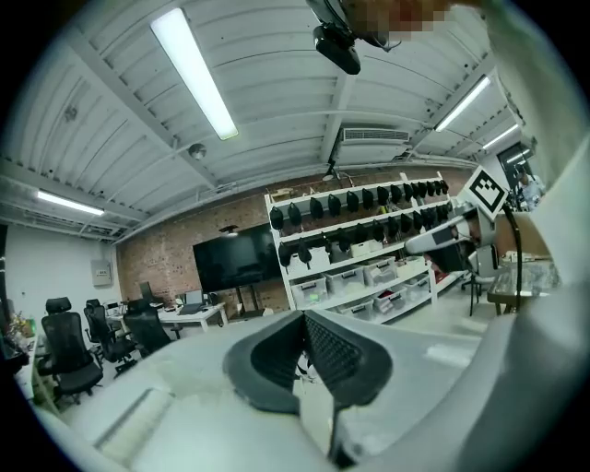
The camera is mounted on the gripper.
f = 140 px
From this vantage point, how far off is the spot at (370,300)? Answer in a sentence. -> From the viewpoint of this photo, the spot at (370,300) is 1448 mm away.
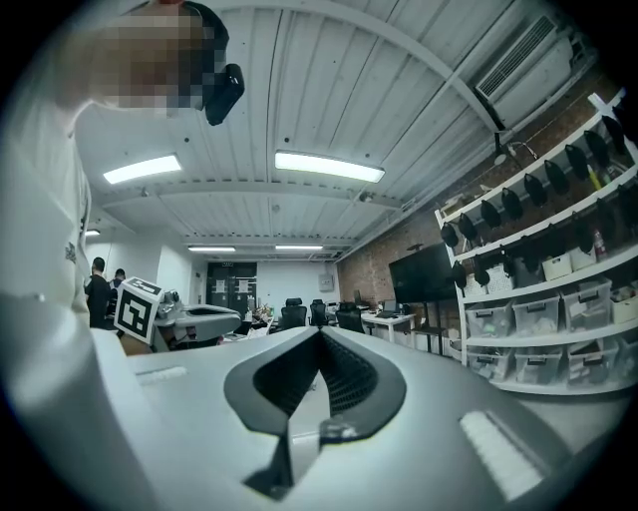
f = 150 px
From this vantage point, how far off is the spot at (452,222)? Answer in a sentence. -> From the viewpoint of this photo, the spot at (452,222) is 1220 mm away.
